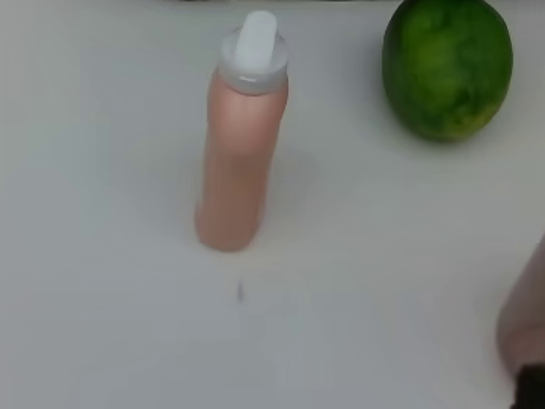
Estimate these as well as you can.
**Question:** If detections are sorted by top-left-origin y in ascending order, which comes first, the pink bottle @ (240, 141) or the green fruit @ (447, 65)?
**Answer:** the green fruit

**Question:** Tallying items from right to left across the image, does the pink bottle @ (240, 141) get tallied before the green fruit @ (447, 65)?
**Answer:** no

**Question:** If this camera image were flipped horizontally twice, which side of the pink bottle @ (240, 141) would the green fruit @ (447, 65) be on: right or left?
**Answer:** right

